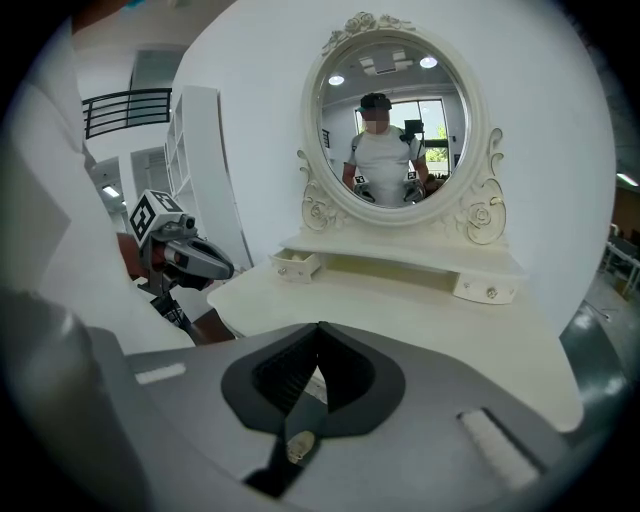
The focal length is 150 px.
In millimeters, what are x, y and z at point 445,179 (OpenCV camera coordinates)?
(351, -209, 324)

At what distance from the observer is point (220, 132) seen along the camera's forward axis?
2.643 feet

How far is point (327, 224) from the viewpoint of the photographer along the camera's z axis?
56.3 cm

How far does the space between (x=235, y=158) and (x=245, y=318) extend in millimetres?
972

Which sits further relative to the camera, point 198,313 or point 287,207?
point 198,313

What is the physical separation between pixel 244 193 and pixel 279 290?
749 mm

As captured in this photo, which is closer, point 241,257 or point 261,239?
point 261,239

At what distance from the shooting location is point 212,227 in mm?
959

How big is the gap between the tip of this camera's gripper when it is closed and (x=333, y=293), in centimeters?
32.0

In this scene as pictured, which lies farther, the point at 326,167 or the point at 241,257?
the point at 241,257

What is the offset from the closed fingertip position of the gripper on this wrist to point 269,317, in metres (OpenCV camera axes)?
(-0.125, 0.114, 0.265)

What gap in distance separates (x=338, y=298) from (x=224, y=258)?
293 millimetres

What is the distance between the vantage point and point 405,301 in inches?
13.37

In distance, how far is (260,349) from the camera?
69 millimetres

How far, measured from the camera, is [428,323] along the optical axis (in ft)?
0.882

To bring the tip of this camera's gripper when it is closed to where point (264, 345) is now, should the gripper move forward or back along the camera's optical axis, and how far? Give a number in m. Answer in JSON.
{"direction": "back", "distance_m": 0.033}

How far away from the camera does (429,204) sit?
0.353m

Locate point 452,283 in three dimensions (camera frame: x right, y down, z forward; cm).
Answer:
(36.0, 8.0, 32.8)

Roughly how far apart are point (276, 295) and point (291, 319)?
0.384 ft

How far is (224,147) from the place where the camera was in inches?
33.03

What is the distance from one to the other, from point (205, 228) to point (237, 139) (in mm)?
640

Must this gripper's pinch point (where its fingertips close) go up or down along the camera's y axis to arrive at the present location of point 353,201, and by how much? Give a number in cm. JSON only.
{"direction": "up", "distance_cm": 22.1}

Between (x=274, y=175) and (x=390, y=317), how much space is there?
0.755 meters

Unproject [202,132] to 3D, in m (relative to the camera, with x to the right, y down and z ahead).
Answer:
(-0.828, -0.861, 0.729)

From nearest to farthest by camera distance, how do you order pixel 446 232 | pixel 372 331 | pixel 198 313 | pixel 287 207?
pixel 372 331
pixel 446 232
pixel 287 207
pixel 198 313

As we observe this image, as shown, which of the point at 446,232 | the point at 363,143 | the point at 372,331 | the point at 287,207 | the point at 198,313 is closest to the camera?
the point at 372,331

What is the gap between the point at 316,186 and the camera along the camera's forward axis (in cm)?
51.4
